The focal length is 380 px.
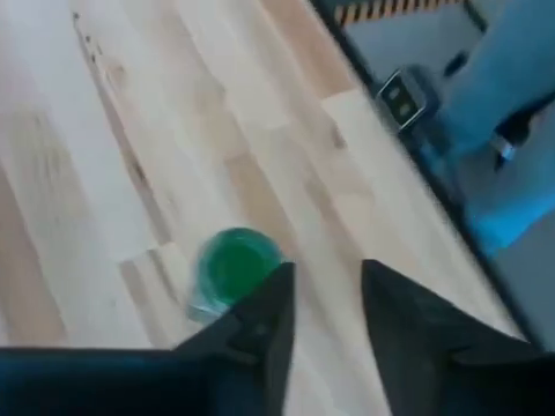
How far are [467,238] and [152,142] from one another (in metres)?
0.298

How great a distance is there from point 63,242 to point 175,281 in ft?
0.271

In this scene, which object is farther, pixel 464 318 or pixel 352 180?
pixel 352 180

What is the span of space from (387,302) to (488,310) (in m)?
0.307

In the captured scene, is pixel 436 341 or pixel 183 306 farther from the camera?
pixel 183 306

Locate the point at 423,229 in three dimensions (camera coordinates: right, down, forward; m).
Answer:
(0.136, 0.020, 0.341)

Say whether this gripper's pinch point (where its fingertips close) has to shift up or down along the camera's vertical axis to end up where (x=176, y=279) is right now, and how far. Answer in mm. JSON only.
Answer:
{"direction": "down", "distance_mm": 32}

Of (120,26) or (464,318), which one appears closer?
(464,318)

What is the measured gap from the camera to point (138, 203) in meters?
0.291

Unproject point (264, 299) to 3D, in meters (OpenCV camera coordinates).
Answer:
(-0.003, 0.019, 0.077)

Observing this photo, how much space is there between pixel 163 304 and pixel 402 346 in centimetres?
22.7

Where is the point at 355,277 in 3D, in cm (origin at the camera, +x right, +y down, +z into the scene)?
(6.5, 5.8, 31.0)

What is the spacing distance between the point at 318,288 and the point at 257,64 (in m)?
0.219

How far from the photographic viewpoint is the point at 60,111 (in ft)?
0.990

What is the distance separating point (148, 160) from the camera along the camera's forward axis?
0.305m

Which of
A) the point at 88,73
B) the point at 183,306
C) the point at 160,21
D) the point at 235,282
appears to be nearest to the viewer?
the point at 235,282

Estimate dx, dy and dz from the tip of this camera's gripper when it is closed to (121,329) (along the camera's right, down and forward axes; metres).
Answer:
(-0.121, 0.063, 0.149)

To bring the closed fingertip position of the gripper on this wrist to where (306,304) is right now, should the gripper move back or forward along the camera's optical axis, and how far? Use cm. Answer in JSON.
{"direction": "forward", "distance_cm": 18.4}

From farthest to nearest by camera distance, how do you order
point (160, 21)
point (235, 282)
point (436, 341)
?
point (160, 21), point (235, 282), point (436, 341)

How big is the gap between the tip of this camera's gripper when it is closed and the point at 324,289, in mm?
198

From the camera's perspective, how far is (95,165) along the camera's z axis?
0.293m

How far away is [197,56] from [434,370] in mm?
349

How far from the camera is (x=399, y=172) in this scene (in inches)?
14.04

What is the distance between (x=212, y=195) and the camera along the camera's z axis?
1.004ft

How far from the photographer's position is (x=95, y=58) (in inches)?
12.80

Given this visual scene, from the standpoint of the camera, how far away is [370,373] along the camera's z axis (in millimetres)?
285

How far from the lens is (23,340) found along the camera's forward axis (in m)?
0.243
